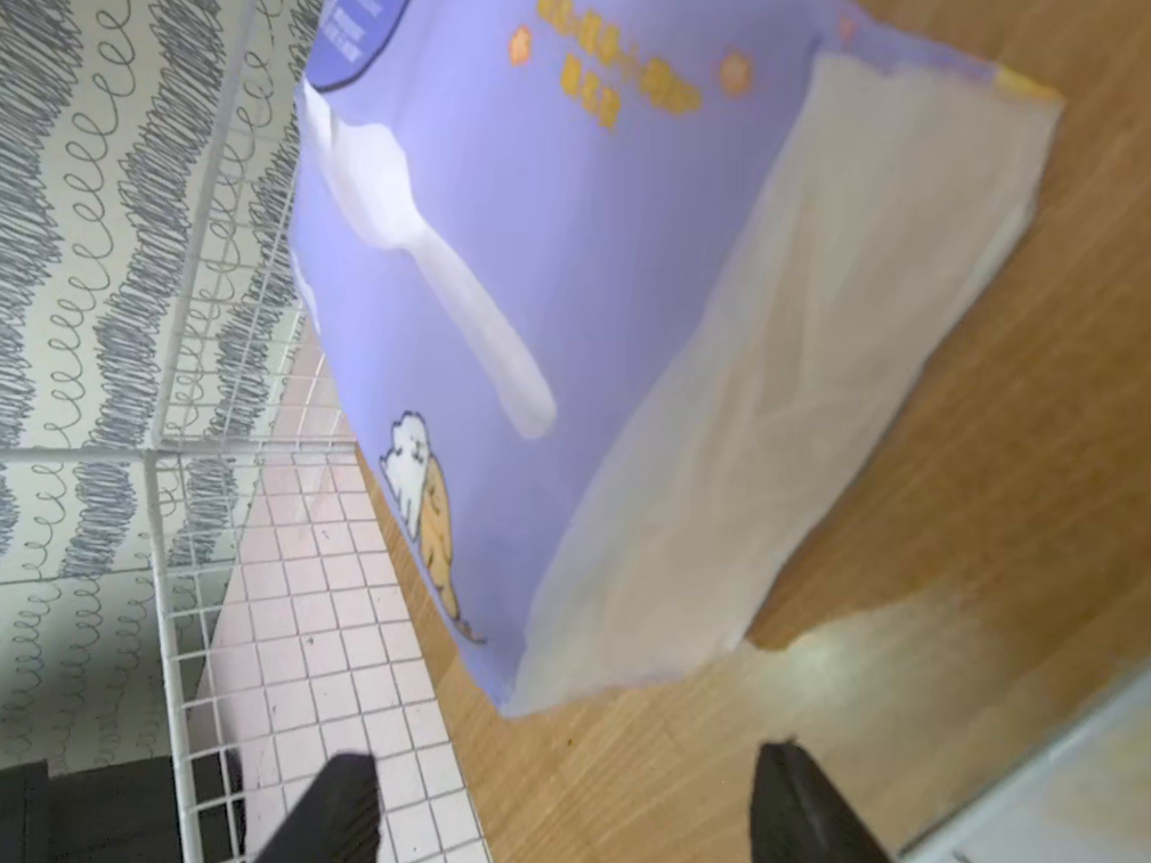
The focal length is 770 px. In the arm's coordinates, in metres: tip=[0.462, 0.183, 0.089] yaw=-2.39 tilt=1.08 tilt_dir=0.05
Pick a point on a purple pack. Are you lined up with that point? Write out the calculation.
Purple pack: at (662, 204)
Where the gripper would land if lowered straight down: (837, 712)
Offset right in the picture: about 0.023 m, ignoring height (the point only appears left of the landing spot because of the viewpoint)
Offset up in the picture: about 0.064 m
Picture right, in the arm's axes = (cos(yaw), sin(yaw)) = (cos(-2.39), sin(-2.39)) = (-0.731, -0.683)
Picture up, in the arm's axes = (-sin(yaw), cos(yaw)) = (0.683, -0.731)
Move = offset right * picture right + offset up * picture up = 0.023 * (-0.731, -0.683) + 0.064 * (0.683, -0.731) = (0.027, -0.062) m
Target = tip + move = (0.462, 0.183) + (0.027, -0.062) = (0.489, 0.121) m
Length of the move = sqrt(0.027^2 + (-0.062)^2) = 0.068 m
Lined up (within 0.02 m)? 0.068 >= 0.02, so no
